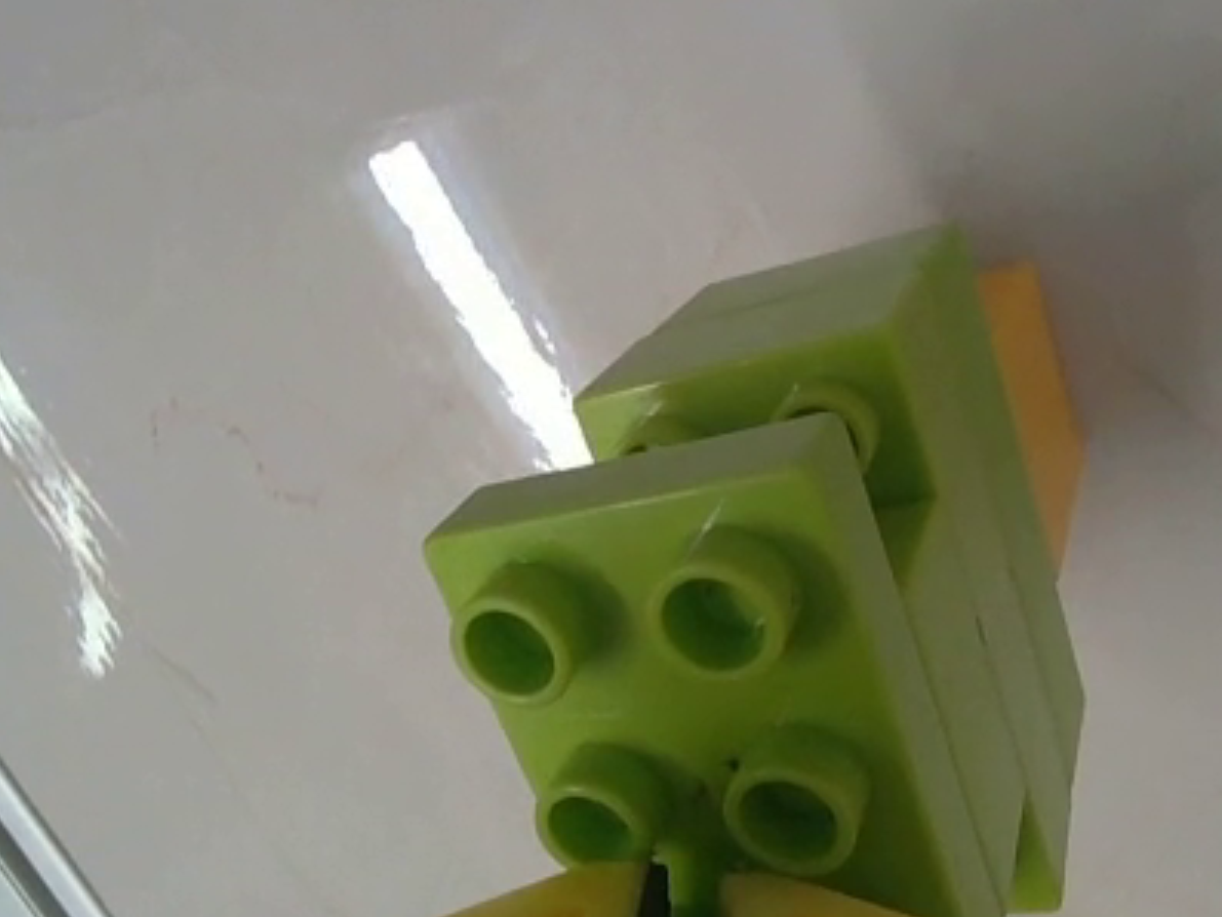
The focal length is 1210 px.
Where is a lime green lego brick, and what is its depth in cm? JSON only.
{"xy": [684, 638], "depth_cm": 8.5}
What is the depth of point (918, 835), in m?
0.090
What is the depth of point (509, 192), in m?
0.194
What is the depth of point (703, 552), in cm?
8.2
